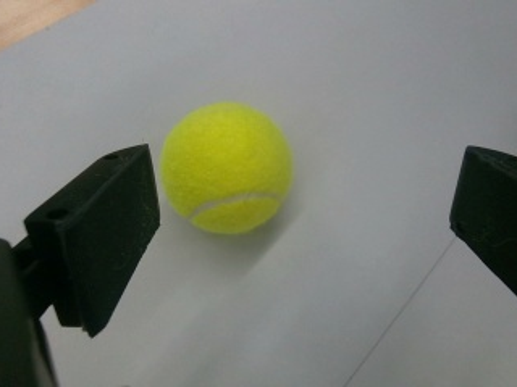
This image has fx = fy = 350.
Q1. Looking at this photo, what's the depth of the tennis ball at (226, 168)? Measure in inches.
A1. 6 in.

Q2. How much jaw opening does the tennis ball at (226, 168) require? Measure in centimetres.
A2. 6 cm.

